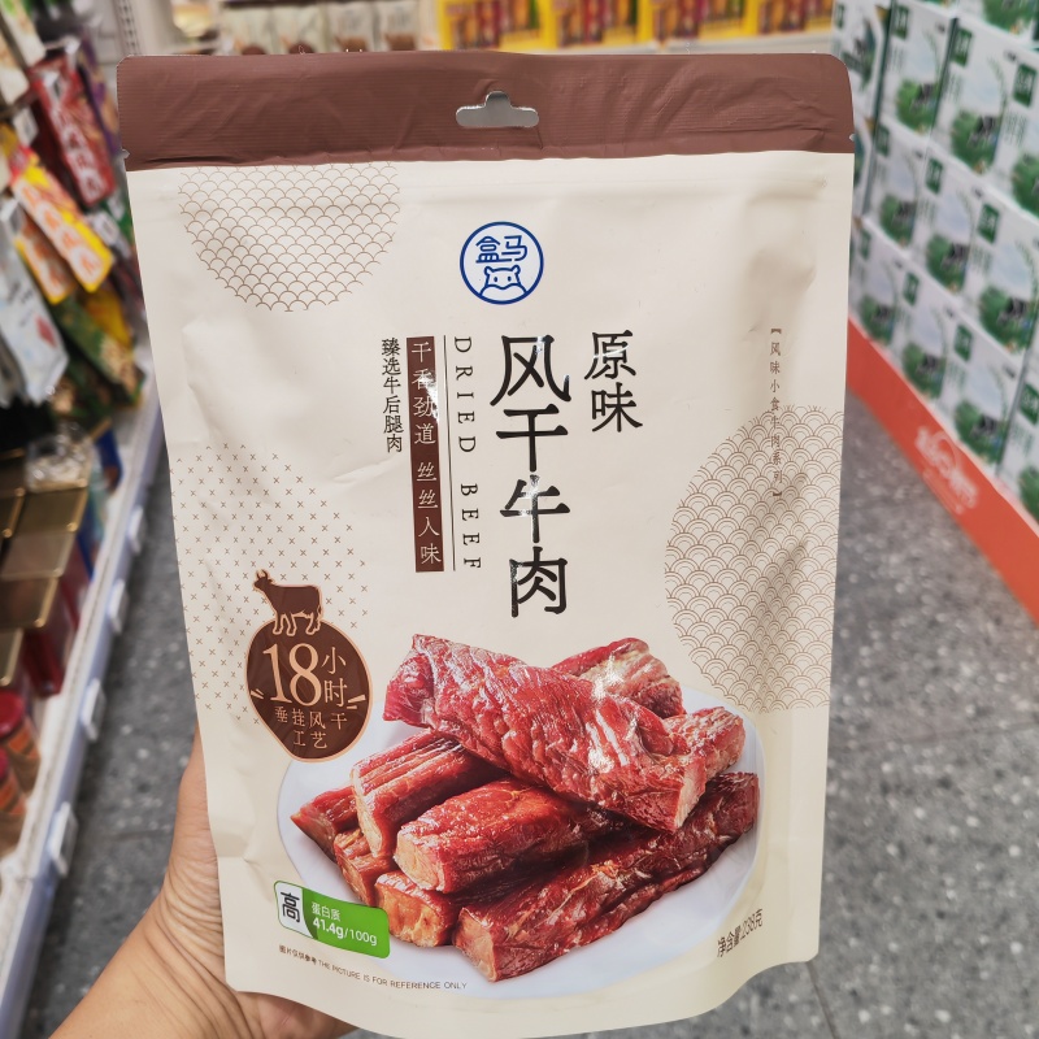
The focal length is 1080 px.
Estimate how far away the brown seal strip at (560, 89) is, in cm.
30.6
